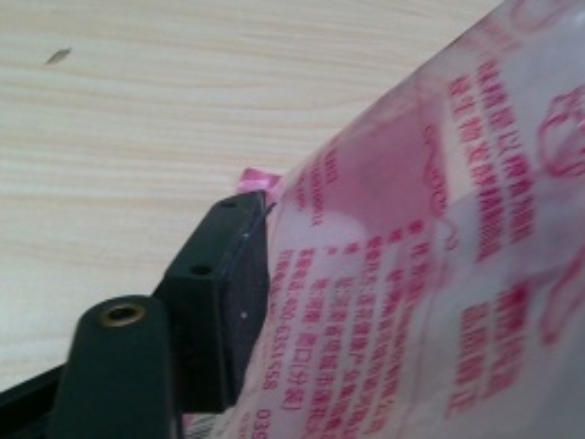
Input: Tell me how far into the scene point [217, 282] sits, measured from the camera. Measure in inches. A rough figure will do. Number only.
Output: 3
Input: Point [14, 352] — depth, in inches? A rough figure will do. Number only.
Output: 6
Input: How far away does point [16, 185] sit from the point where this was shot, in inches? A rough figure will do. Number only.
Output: 8
